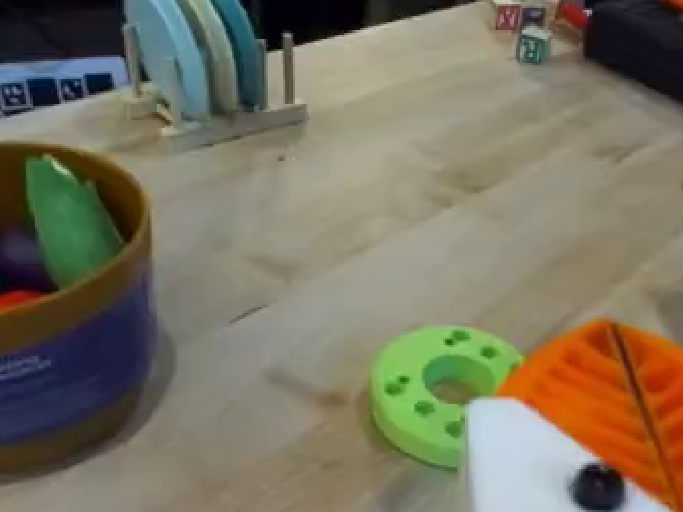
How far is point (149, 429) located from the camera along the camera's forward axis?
1.204ft

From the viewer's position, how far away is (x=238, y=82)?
612 mm

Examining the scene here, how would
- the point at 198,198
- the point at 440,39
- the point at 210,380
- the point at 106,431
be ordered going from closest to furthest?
the point at 106,431 < the point at 210,380 < the point at 198,198 < the point at 440,39

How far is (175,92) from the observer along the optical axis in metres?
0.593

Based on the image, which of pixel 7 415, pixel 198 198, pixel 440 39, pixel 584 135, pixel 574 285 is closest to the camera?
pixel 7 415

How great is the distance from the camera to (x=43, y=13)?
1491 millimetres

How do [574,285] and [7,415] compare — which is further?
[574,285]

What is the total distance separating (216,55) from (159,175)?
0.325 ft

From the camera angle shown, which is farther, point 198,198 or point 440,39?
point 440,39

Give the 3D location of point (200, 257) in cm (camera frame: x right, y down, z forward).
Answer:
(-8.9, 0.1, 48.9)

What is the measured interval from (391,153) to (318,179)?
0.256 ft

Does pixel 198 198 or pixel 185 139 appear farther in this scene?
pixel 185 139

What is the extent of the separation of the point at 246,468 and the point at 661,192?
0.425m

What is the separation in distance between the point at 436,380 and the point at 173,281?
6.95 inches

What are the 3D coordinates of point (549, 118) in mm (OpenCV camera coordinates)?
(201, -132, 704)

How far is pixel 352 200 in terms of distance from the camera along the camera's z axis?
1.827 ft

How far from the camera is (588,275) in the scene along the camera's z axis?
49.1cm

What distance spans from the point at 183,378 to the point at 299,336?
6.9 centimetres

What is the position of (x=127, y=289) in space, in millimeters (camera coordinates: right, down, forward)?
(-88, 15, 323)

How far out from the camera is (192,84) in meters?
0.579

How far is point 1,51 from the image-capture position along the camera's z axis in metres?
1.528

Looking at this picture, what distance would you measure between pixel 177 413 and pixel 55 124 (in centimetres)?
34.6

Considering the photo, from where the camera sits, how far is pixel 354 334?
0.431 meters
